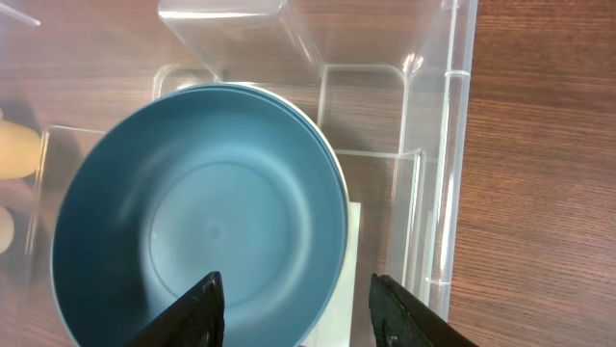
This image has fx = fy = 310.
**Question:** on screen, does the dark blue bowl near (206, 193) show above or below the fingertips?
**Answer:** In the image, the dark blue bowl near (206, 193) is above the fingertips.

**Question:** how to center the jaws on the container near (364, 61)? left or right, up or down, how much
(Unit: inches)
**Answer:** About 1.9 inches to the right and 1.8 inches up.

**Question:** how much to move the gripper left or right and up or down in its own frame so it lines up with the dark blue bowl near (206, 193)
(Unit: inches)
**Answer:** The sideways and vertical offset from the gripper's axis to the dark blue bowl near (206, 193) is 3.4 inches to the left and 2.2 inches down.

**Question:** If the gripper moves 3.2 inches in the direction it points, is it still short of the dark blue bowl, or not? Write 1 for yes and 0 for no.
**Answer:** 1

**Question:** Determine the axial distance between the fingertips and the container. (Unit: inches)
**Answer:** 8.2 inches along the approach axis.

